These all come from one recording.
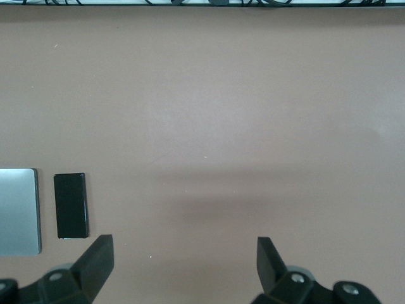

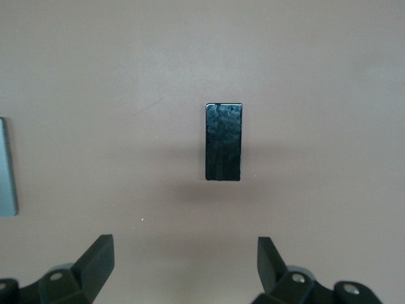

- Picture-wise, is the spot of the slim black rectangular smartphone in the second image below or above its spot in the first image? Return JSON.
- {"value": "above"}
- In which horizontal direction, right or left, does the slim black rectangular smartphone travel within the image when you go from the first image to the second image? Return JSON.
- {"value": "right"}
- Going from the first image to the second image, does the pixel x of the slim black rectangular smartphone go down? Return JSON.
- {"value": "no"}
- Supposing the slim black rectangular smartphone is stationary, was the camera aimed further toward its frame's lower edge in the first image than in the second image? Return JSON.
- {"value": "no"}
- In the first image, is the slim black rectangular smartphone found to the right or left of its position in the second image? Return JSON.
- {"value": "left"}
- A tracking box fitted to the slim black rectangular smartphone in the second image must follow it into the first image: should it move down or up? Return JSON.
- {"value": "down"}
